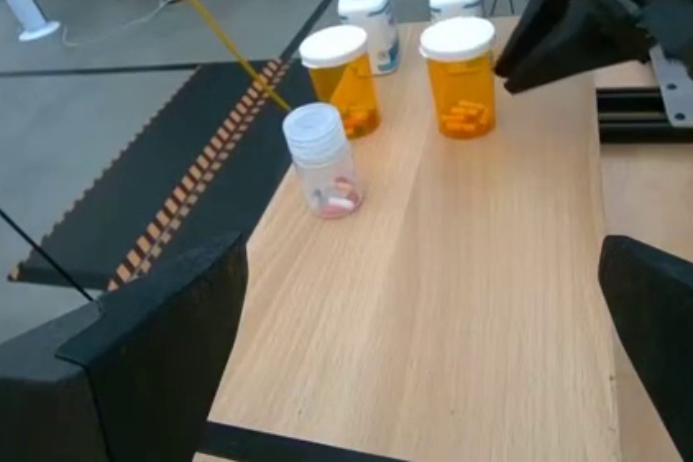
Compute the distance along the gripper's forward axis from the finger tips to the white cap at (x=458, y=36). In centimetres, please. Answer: 22.8 centimetres
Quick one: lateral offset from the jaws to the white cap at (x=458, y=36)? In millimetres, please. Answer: right by 39 millimetres
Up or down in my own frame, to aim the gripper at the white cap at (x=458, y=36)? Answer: up
